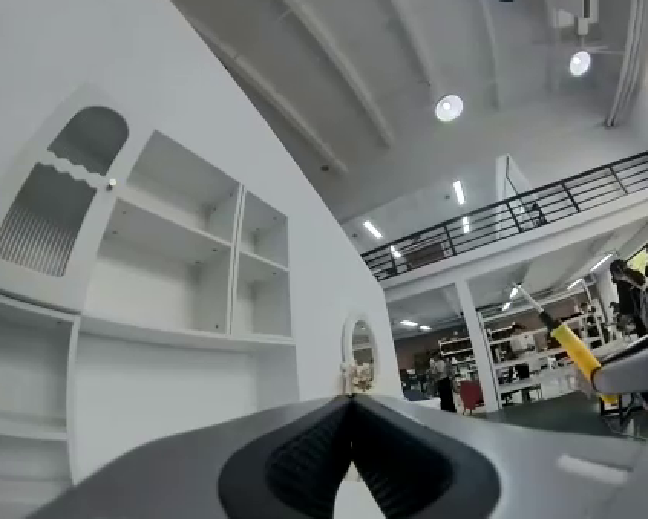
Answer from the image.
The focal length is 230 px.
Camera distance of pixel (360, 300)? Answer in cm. Approximately 214.5 centimeters.
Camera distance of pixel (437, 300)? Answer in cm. Approximately 507.2 centimeters.
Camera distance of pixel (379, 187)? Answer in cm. Approximately 570.5 centimeters.
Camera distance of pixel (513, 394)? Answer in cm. Approximately 299.1 centimeters.
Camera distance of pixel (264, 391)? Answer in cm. Approximately 87.8 centimeters.
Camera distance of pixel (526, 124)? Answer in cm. Approximately 402.7 centimeters.
